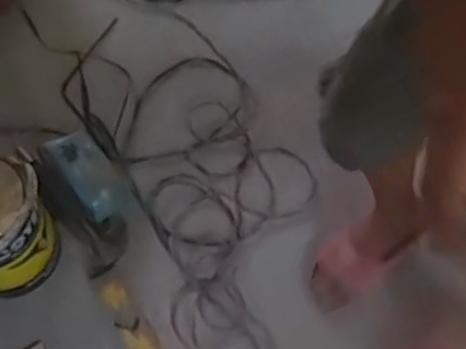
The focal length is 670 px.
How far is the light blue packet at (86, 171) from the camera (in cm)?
120.1
